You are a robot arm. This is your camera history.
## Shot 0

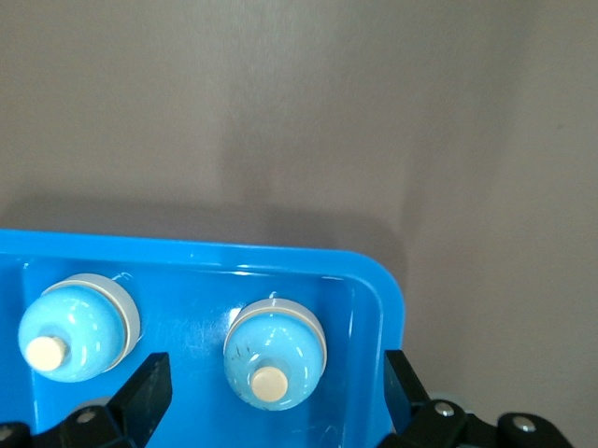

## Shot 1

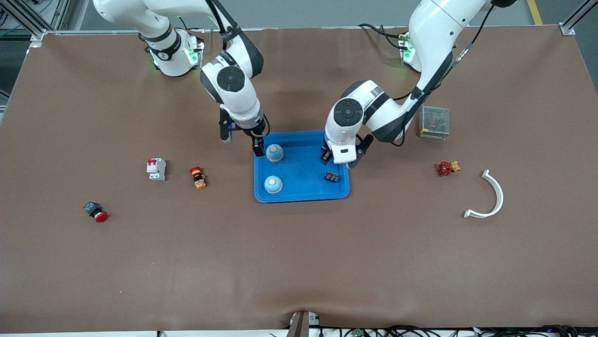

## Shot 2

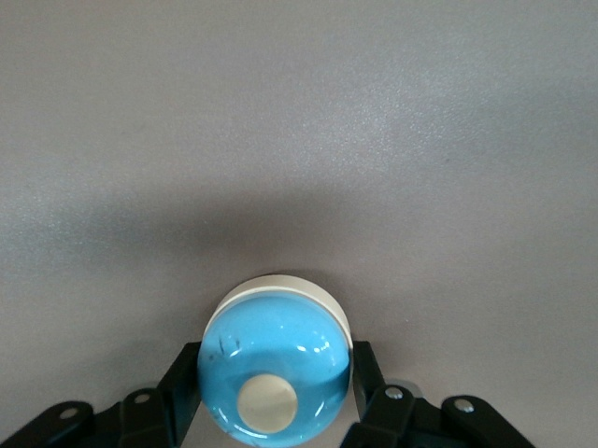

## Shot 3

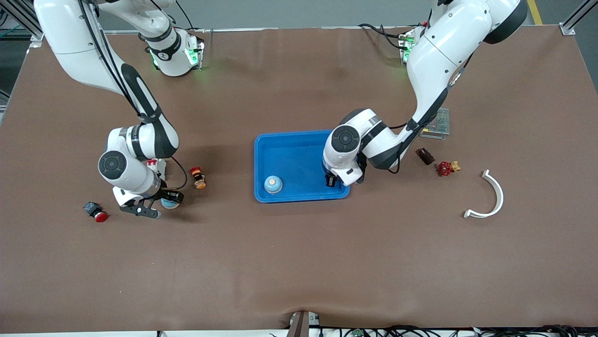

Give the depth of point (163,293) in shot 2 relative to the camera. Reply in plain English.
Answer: Point (163,293) in shot 2 is at a depth of 157 mm.
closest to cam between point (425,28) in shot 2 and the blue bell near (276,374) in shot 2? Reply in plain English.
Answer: Comparing point (425,28) in shot 2 and the blue bell near (276,374) in shot 2, the smaller distance from the camera belongs to the blue bell near (276,374) in shot 2.
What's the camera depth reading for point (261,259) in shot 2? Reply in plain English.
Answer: The photo places point (261,259) in shot 2 at a depth of 156 mm.
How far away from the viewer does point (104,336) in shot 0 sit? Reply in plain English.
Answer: Along the camera's viewing axis, point (104,336) in shot 0 is 206 mm out.
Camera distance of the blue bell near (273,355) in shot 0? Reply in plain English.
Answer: The blue bell near (273,355) in shot 0 is at a depth of 190 mm.
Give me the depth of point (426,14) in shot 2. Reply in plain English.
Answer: Looking through the camera, point (426,14) in shot 2 is about 143 mm away.
